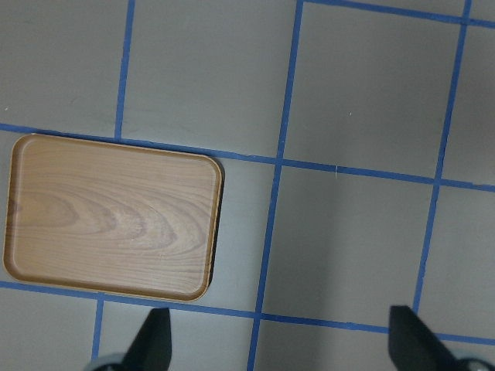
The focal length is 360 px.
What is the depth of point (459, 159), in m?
0.540
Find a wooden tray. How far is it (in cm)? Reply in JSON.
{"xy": [116, 218], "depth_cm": 53.8}
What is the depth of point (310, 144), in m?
0.536
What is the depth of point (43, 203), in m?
0.534
